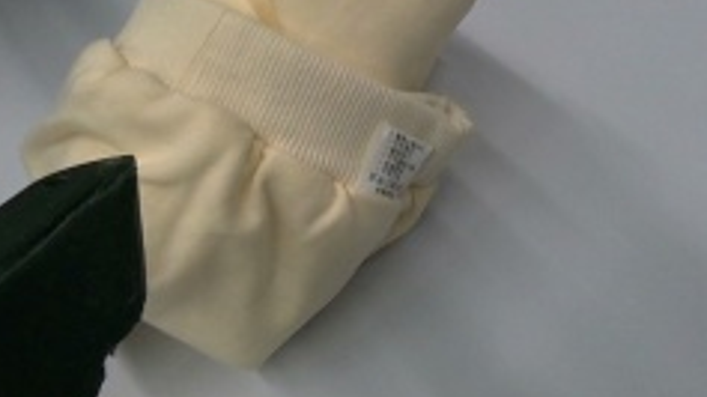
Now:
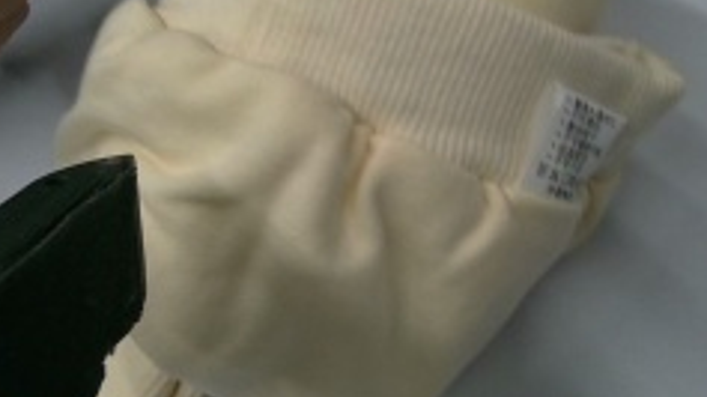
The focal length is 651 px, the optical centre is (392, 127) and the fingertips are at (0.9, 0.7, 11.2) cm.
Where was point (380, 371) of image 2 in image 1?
[259, 303]
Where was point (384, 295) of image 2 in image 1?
[265, 251]
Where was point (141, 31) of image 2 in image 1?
[111, 66]
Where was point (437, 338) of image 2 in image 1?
[298, 282]
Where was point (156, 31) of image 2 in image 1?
[122, 67]
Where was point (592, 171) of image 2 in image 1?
[410, 180]
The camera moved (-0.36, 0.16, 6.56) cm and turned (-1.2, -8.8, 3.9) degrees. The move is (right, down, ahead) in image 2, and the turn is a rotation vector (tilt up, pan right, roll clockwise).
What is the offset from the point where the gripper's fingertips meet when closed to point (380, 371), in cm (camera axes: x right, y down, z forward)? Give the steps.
In image 1: (259, 303)
Lens distortion: small
Without the rotation = (259, 303) rotated by (1.2, 8.8, -3.9) degrees = (373, 291)
Shift in y = 291 - 371 = -80 px
Pixels from centre = 291 - 127 = 164 px
Depth = (focal length × move down - pixels from centre × move ahead) / shift = (651 × 0.16 - 164 × 6.56) / (-80) = (104.16 - 1075.84) / (-80) = -971.68 / (-80) = 12.1 cm
Right of the camera = (x - centre x) × depth / focal length = (380 - 392) × 12.1 / 651 = -0.2 cm
Down from the camera = (y - centre y) × depth / focal length = (371 - 127) × 12.1 / 651 = 4.5 cm
From the fingertips = (right, down, depth) - fingertips = (-0.2, 4.5, 12.1) - (0.9, 0.7, 11.2) = (-1.1, 3.8, 0.9) cm
Would closing now pinch that exact spot? no
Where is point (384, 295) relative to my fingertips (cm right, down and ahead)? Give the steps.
In image 1: (265, 251)
Lens distortion: small
Without the rotation = (265, 251) rotated by (1.2, 8.8, -3.9) degrees = (375, 240)
Shift in y = 240 - 295 = -55 px
Pixels from centre = 240 - 127 = 113 px
Depth = (focal length × move down - pixels from centre × move ahead) / shift = (651 × 0.16 - 113 × 6.56) / (-55) = (104.16 - 741.28) / (-55) = -637.12 / (-55) = 11.6 cm
Right of the camera = (x - centre x) × depth / focal length = (384 - 392) × 11.6 / 651 = -0.1 cm
Down from the camera = (y - centre y) × depth / focal length = (295 - 127) × 11.6 / 651 = 3.0 cm
From the fingertips = (right, down, depth) - fingertips = (-0.1, 3.0, 11.6) - (0.9, 0.7, 11.2) = (-1.0, 2.3, 0.4) cm
Would closing now pinch that exact spot? no
